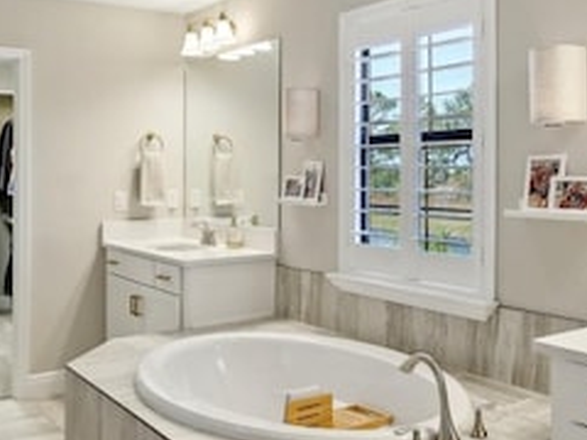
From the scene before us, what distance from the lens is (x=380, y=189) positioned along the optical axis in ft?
11.1

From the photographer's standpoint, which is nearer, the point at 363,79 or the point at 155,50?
the point at 363,79

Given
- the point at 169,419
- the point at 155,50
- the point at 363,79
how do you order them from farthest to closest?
1. the point at 155,50
2. the point at 363,79
3. the point at 169,419

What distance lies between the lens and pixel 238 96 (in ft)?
14.6

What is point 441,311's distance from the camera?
119 inches

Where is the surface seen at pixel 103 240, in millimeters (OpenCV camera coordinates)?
(-1153, 115, 4761)

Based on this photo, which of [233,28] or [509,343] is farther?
[233,28]

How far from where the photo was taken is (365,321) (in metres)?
3.46

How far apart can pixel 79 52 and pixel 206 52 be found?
775mm

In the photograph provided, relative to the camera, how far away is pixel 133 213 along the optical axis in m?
4.87

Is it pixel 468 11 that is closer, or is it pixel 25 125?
pixel 468 11

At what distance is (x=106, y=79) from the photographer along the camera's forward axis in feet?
15.5

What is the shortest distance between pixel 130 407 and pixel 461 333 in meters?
1.25

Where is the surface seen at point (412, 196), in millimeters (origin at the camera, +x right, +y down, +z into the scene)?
(502, -103, 3200)

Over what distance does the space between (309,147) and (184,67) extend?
1541 millimetres

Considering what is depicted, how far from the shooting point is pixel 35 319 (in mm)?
4610

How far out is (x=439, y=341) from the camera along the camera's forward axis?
10.1 feet

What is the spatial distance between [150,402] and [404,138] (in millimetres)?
1476

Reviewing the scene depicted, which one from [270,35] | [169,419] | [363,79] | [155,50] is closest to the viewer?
[169,419]

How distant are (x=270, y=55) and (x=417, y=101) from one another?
1.23 m

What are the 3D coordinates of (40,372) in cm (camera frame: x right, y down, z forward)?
(-148, 88, 464)

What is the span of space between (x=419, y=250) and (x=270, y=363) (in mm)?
808

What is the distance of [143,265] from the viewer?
14.0 ft
